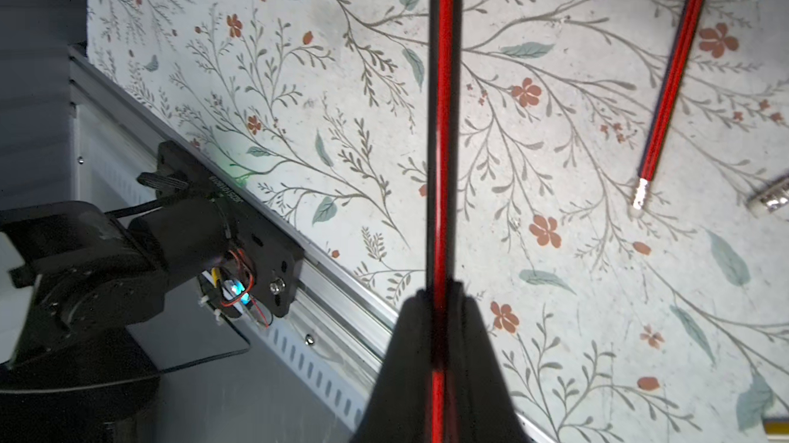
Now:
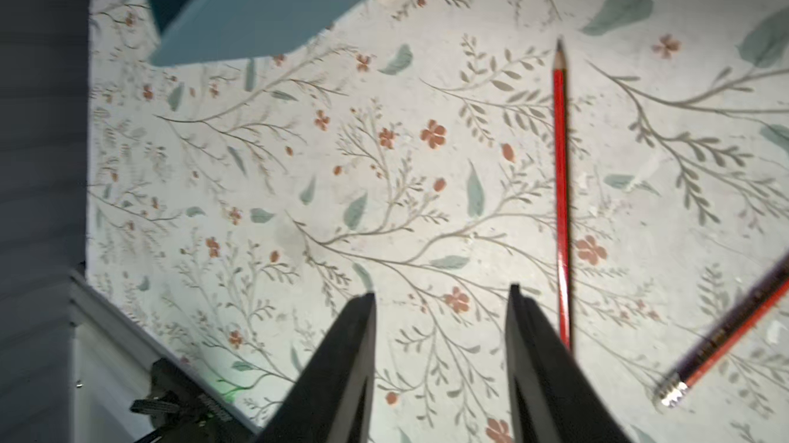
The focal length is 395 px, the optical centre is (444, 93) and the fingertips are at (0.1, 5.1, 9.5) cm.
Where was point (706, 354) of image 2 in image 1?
out of view
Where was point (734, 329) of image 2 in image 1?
out of view
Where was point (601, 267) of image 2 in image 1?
[725, 60]
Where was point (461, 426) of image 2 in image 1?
[502, 221]
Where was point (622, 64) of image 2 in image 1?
out of view
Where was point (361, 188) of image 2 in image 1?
out of view
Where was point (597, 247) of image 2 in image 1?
[727, 37]
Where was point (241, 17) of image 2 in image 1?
out of view
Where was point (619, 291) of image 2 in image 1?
[741, 89]
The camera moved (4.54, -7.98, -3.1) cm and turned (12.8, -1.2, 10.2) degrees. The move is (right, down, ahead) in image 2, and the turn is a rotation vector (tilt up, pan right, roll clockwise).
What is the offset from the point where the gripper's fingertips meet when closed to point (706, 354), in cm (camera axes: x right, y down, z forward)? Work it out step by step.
Match in image 1: out of view, so can't triangulate
Depth ≈ 17.6 cm
Right of the camera ≈ 11.7 cm
Down from the camera ≈ 10.9 cm
From the fingertips = (right, down, depth) - fingertips = (11.7, 10.9, 17.6) - (0.1, 5.1, 9.5) = (11.6, 5.8, 8.1) cm
Would the fingertips close on that exact spot? no
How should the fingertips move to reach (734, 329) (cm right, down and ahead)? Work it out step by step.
Match in image 1: out of view, so can't triangulate
Depth ≈ 17.0 cm
Right of the camera ≈ 12.5 cm
Down from the camera ≈ 9.5 cm
From the fingertips = (right, down, depth) - fingertips = (12.5, 9.5, 17.0) - (0.1, 5.1, 9.5) = (12.4, 4.4, 7.5) cm
Would the fingertips close on that exact spot? no
